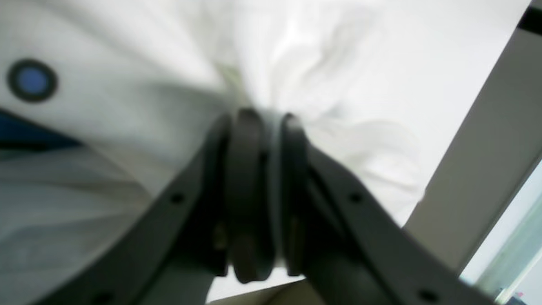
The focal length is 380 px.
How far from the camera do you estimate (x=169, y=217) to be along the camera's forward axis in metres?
0.078

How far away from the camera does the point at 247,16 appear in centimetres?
11.7

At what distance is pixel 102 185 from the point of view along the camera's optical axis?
0.414ft

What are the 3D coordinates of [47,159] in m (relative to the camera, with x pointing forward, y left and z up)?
(0.118, 0.070, -0.002)

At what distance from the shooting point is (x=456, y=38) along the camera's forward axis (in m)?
0.217

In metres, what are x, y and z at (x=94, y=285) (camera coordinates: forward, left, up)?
(0.060, 0.029, -0.022)

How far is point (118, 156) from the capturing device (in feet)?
0.405

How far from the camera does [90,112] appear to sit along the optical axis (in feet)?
0.379

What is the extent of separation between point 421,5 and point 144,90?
5.64 inches

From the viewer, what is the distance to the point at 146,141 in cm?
12.3

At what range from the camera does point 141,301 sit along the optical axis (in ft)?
0.195

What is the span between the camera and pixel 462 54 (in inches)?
9.00

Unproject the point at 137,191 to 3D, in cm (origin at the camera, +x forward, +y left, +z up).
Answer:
(13.1, 4.6, -1.4)
